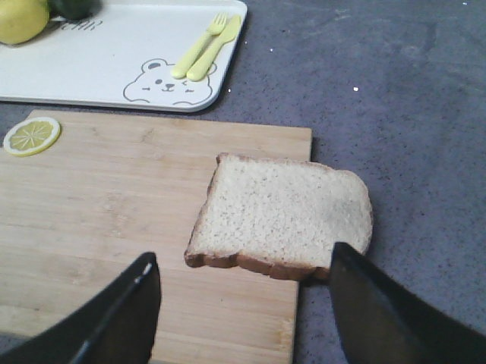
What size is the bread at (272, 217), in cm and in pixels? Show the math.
True size ≈ 13.4 cm
Opposite edges: (202, 207), (371, 231)
Size in the image = √((371 - 202)² + (231 - 207)²) = 171 px
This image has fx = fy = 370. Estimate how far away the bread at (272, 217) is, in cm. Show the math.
Depth = focal length · true size / size in the image = 370 · 13.4 / 171 = 29.0 cm
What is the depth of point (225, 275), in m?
0.287
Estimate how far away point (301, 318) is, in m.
0.278
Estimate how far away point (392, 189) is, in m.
0.348
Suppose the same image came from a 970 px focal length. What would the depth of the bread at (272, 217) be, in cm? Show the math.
Depth = focal length · true size / size in the image = 970 · 13.4 / 171 = 76.0 cm
